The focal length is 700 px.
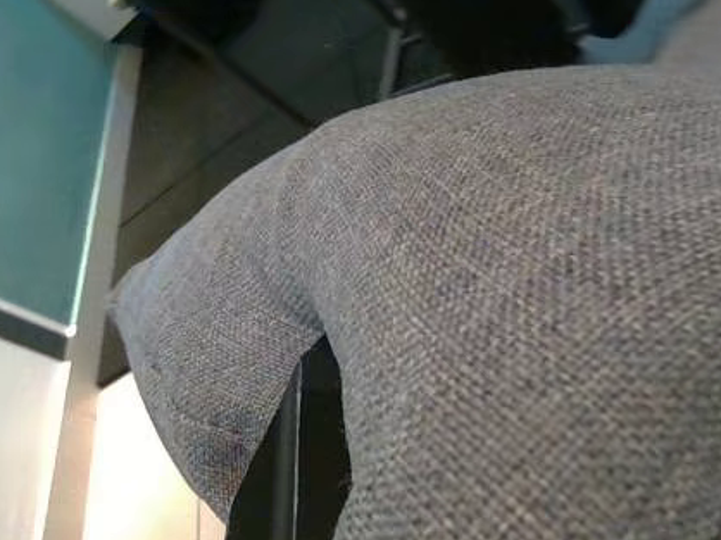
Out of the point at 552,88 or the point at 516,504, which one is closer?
the point at 516,504

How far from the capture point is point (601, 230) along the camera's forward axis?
0.225 feet

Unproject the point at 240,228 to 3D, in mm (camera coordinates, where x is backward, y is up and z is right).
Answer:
(-130, 8, -22)

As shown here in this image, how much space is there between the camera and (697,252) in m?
0.07

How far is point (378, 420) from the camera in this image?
65 mm

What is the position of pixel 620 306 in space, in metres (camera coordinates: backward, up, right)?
(-0.062, -0.003, 0.023)

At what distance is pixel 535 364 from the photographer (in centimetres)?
6.1

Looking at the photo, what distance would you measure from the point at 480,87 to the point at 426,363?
6.0 cm

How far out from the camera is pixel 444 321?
0.218 feet

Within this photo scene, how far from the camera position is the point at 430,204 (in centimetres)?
8.0

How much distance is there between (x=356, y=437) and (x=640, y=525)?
25 millimetres

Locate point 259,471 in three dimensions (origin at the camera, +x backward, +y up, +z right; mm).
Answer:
(-74, -21, -11)

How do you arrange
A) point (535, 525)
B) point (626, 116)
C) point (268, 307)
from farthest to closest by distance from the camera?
point (268, 307) > point (626, 116) > point (535, 525)

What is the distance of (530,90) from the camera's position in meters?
0.10

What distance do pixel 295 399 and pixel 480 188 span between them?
0.03 meters

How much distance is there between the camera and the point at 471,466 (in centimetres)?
5.9

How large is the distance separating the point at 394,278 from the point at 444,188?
0.047 ft

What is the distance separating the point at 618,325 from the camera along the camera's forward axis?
62mm

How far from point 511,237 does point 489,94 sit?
4.1cm

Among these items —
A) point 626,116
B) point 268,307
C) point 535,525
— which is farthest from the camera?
point 268,307

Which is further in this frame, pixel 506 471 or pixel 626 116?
pixel 626 116

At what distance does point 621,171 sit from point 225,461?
0.257ft
